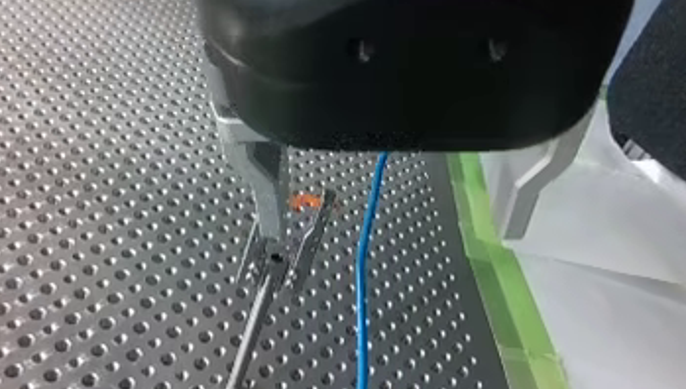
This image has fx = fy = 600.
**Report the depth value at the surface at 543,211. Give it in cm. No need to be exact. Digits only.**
63

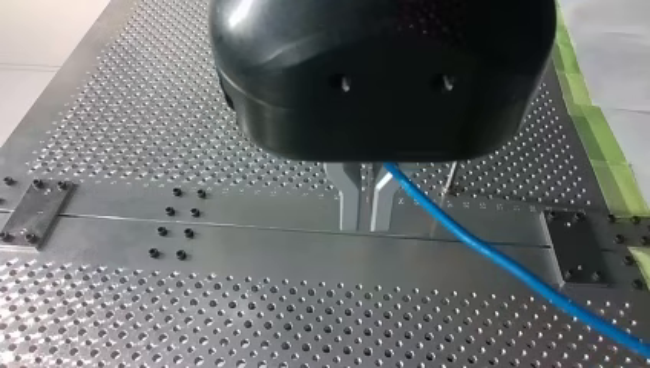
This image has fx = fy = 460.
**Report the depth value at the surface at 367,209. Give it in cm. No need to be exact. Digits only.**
56

